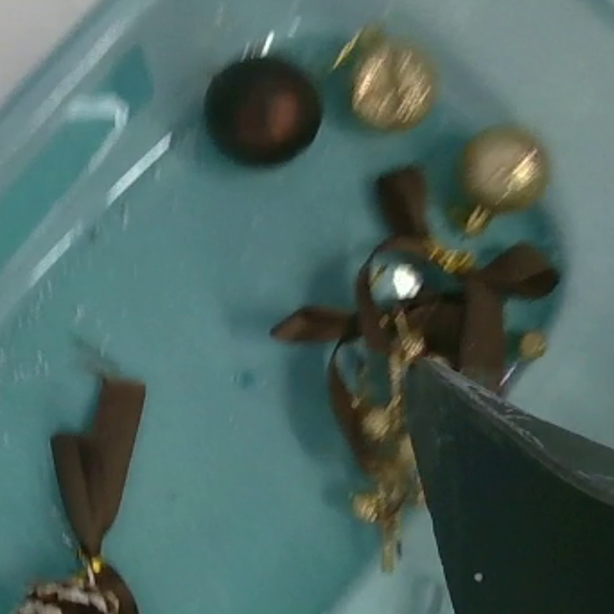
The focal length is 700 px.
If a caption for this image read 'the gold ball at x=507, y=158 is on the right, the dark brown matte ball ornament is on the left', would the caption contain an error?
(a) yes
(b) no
b
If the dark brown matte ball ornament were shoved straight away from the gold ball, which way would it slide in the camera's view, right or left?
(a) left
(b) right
a
